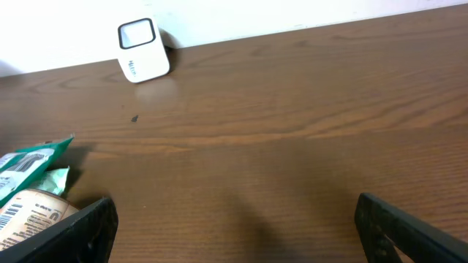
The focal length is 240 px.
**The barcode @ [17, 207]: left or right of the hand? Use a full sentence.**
To line up with the barcode @ [17, 207], the gripper must shift left.

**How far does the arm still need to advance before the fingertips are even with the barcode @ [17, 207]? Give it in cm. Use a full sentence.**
The forward offset of the barcode @ [17, 207] from the gripper's fingertips along the tool axis is 7.6 centimetres.

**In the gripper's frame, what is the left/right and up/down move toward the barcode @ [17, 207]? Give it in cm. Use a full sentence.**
To line the gripper up with the barcode @ [17, 207] in its own frame, it should move 17.6 centimetres to the left and 6.6 centimetres down.

